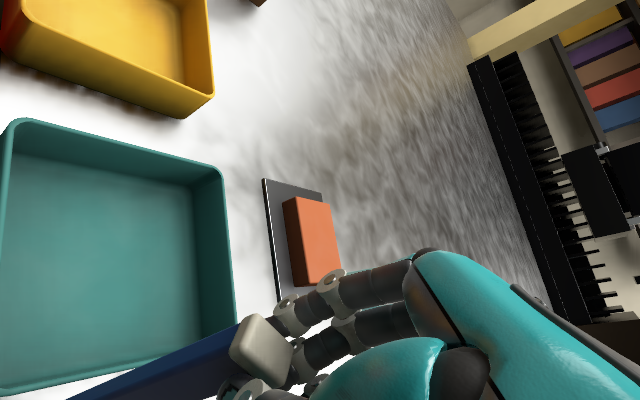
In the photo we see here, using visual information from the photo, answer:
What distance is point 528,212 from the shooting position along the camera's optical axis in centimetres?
197.1

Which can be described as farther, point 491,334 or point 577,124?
point 577,124

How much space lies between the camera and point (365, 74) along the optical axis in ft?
2.434

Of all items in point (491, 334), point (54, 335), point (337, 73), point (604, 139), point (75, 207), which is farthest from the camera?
point (604, 139)

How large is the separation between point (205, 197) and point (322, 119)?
0.289 metres

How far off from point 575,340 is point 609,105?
405.4 centimetres

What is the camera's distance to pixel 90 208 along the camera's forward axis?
233mm

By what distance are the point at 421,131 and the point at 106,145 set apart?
840mm

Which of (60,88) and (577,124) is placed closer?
(60,88)

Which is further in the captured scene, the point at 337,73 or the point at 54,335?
the point at 337,73

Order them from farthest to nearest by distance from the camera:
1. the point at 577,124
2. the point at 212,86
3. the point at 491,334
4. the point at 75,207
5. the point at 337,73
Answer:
1. the point at 577,124
2. the point at 337,73
3. the point at 212,86
4. the point at 75,207
5. the point at 491,334

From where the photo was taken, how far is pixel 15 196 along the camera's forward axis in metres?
0.203

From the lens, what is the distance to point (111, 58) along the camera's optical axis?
0.235m

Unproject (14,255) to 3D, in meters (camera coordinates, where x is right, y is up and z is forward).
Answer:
(-0.165, -0.030, 0.195)

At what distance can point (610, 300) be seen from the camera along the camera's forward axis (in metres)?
3.068

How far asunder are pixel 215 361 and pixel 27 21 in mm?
222

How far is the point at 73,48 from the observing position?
222 millimetres

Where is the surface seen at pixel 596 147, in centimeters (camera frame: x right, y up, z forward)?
(145.2, 27.6, 188.9)

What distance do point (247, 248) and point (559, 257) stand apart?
202.1 cm

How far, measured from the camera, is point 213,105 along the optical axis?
35.8 cm

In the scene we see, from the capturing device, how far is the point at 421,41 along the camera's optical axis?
135.5 centimetres

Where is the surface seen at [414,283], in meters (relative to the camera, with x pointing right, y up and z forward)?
(0.020, -0.018, 0.076)

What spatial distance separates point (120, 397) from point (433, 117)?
1115 millimetres
